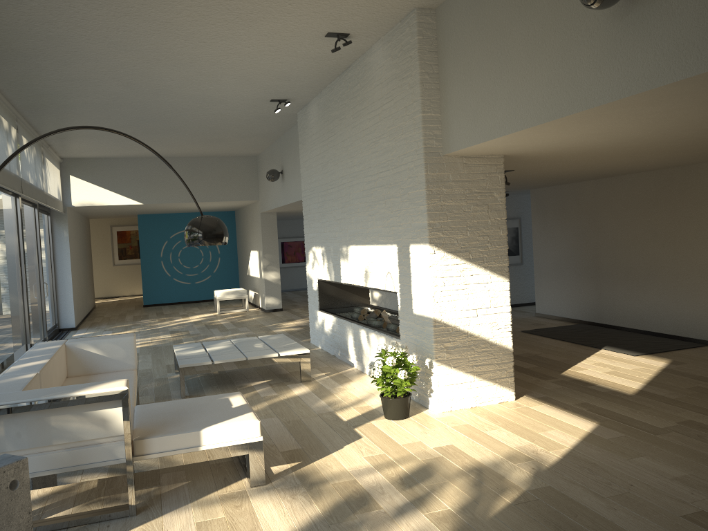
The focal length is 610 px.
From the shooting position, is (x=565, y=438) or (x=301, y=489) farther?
(x=565, y=438)

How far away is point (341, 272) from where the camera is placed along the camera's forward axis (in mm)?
6677

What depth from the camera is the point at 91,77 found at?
5.92 metres

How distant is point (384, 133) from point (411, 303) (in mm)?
1499

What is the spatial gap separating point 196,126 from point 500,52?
5766mm

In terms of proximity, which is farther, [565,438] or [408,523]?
[565,438]

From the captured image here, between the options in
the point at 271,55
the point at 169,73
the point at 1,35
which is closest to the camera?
the point at 1,35

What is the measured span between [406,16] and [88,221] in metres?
12.3

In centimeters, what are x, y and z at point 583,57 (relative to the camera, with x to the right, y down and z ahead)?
(117, -102, 313)

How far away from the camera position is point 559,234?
28.9 feet

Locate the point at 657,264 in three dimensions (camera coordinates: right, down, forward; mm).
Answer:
(3539, 80, 7156)

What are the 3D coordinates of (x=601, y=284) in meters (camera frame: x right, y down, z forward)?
(3.25, 0.35, 8.05)

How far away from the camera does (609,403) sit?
4667mm

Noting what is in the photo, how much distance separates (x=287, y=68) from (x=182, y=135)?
384cm

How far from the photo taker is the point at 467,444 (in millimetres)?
3948

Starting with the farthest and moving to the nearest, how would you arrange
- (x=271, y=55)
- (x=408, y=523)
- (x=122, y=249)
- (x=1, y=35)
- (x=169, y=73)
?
1. (x=122, y=249)
2. (x=169, y=73)
3. (x=271, y=55)
4. (x=1, y=35)
5. (x=408, y=523)

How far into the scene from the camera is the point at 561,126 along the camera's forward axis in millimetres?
3624

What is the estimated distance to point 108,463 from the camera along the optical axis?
3.19 meters

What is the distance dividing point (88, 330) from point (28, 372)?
7575mm

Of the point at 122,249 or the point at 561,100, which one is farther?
the point at 122,249

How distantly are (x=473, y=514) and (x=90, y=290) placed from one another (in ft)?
43.7

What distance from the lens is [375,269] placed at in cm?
572

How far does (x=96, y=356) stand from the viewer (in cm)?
501
